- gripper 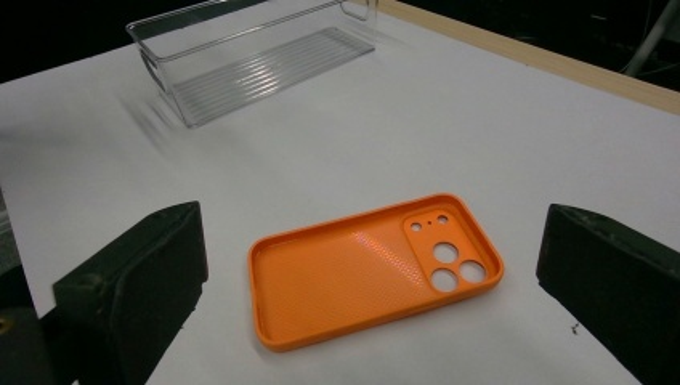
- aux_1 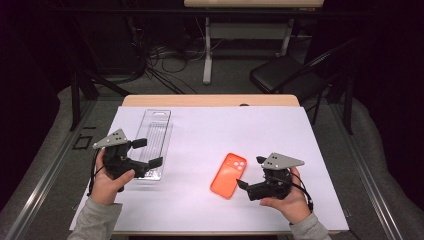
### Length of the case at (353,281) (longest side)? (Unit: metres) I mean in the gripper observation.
Roughly 0.156 metres.

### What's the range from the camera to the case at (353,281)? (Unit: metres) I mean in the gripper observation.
Roughly 0.223 metres.

